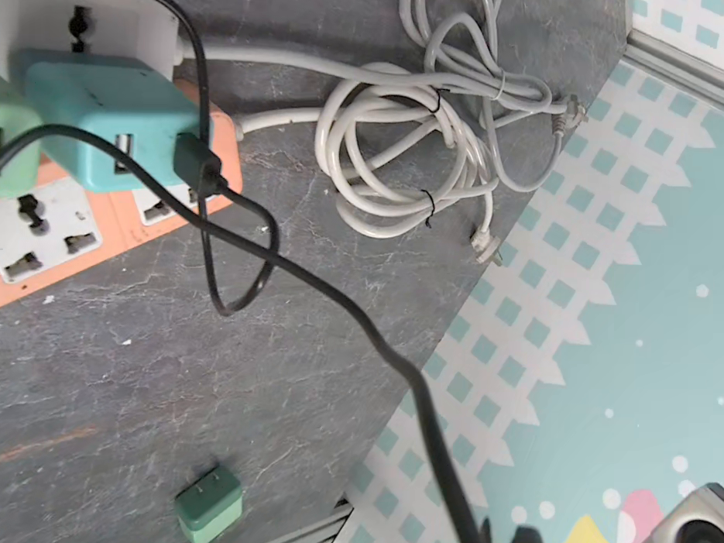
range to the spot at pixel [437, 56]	354 mm.
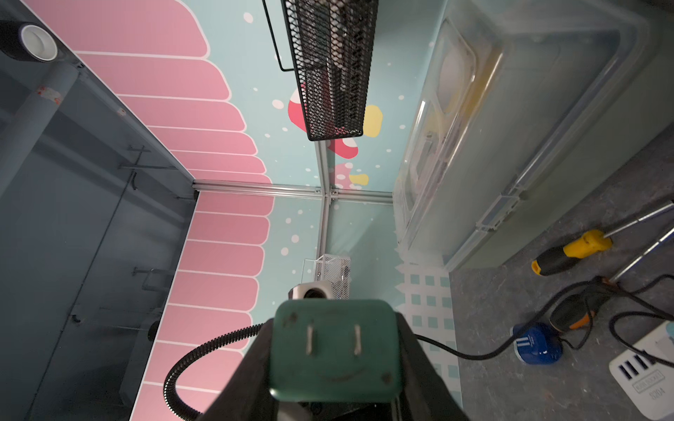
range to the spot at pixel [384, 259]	836 mm.
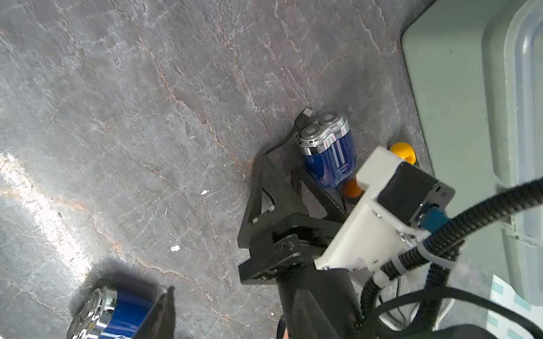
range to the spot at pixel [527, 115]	268 mm.
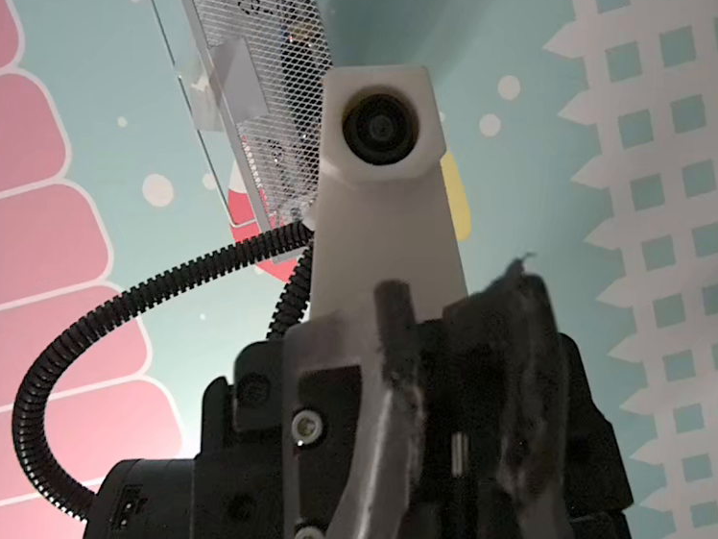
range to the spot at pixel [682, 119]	560 mm.
